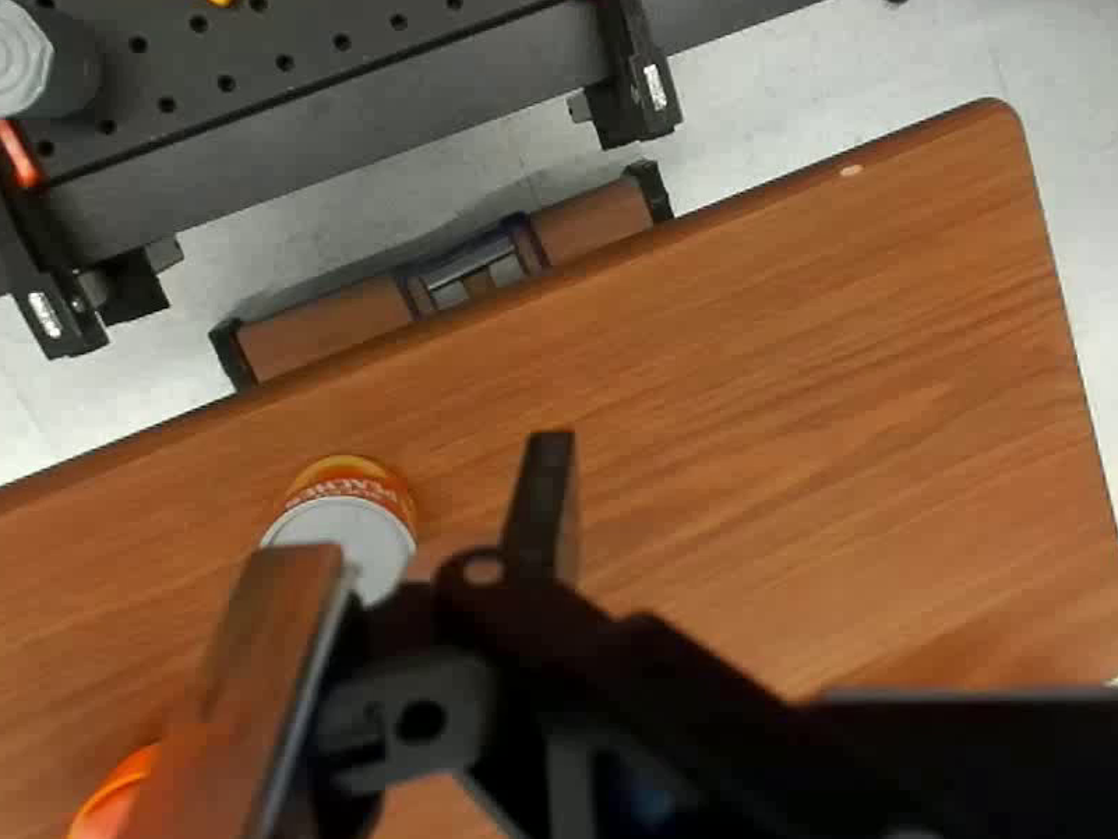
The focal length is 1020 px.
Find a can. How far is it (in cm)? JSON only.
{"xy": [349, 503], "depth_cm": 40.8}
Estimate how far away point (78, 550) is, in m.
0.44
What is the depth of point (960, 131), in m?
0.49
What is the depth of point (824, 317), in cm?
49.7
